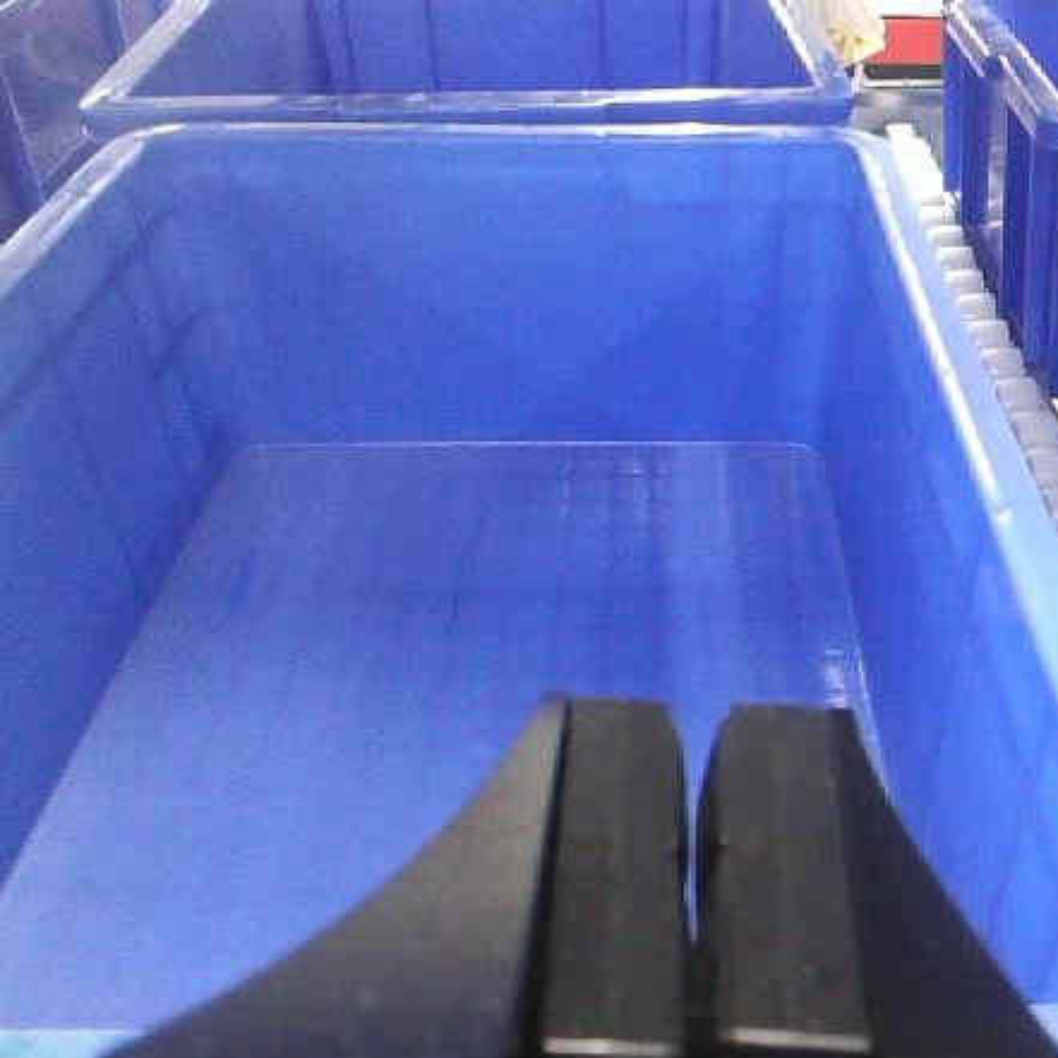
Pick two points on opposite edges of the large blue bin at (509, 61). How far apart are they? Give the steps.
Physical size ~ 33.9 cm
Opposite edges: (115, 68), (832, 57)
Apparent size = sqrt((832 - 115)**2 + (68 - 57)**2) = 717 px
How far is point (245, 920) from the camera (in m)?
0.370
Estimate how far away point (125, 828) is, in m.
0.397
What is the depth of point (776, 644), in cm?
47.3
